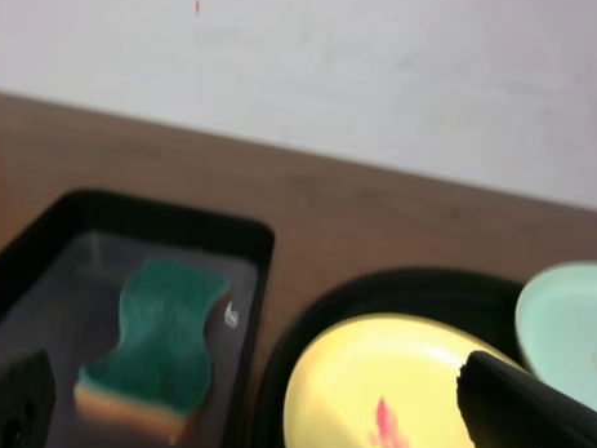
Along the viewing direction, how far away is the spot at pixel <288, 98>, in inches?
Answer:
around 22.4 inches
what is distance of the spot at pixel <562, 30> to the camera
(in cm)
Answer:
around 51.9 centimeters
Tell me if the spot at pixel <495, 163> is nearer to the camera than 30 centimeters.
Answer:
no
